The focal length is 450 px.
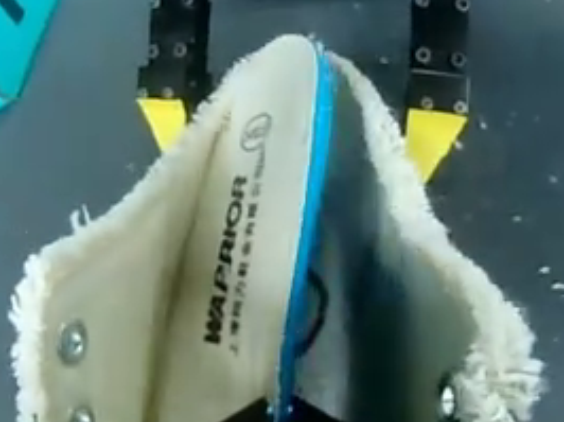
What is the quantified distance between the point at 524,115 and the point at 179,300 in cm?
17.2

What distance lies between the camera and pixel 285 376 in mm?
103

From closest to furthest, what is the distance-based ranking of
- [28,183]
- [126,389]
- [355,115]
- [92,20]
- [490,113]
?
[126,389] → [355,115] → [490,113] → [28,183] → [92,20]

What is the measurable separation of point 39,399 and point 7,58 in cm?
25.6

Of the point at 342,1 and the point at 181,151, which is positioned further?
the point at 342,1

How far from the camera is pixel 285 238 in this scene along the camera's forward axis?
11.5 centimetres

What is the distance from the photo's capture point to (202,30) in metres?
0.163

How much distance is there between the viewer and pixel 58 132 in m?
0.228

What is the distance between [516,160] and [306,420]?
14.7 centimetres

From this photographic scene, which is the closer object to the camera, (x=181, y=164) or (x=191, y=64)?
(x=181, y=164)

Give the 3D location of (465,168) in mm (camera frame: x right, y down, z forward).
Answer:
(78, -19, 180)

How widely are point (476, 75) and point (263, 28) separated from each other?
113 mm

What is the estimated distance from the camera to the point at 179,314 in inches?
4.75

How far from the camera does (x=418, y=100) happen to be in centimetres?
14.2

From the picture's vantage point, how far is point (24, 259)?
200 mm

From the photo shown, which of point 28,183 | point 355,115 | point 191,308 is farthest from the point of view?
point 28,183

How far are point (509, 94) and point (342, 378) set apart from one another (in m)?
0.152

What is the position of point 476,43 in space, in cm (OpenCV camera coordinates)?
(10.0, -8.9, 20.7)

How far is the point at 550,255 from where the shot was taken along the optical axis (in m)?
0.159

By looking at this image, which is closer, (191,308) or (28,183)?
(191,308)

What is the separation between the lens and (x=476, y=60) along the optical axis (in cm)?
20.2

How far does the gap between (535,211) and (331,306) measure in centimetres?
9.6

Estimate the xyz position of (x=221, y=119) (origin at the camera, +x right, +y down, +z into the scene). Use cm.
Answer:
(-1.9, -2.9, 14.2)
